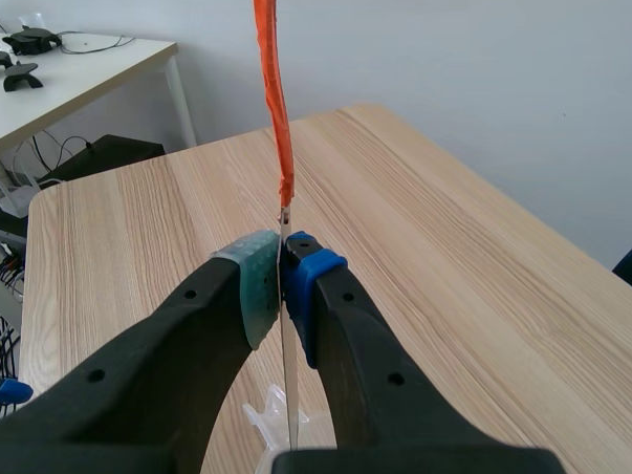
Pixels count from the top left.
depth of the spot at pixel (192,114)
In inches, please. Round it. Around 54 in.
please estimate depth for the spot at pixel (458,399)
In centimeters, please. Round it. Approximately 35 cm.
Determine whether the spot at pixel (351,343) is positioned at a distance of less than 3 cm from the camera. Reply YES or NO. NO
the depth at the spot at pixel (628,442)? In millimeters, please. Looks like 318 mm.
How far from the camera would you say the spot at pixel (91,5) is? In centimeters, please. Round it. Its depth is about 121 cm.
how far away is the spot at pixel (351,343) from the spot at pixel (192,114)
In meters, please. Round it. About 1.43 m.
